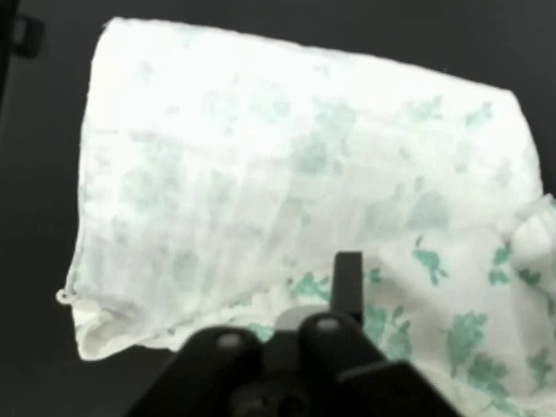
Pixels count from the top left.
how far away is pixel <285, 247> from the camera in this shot Relative to the camera, pixel <285, 247> sits at a depth of 19.3 cm.
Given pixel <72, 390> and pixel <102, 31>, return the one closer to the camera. Of pixel <72, 390> and pixel <102, 31>, the shallower in depth is pixel <102, 31>.
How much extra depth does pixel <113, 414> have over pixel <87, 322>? In this image, pixel <113, 414> is behind pixel <87, 322> by roughly 3.3 cm.
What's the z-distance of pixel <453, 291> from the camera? From the viewpoint of this photo, pixel <453, 291> is 17.3 cm away.
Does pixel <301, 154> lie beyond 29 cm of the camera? Nope.
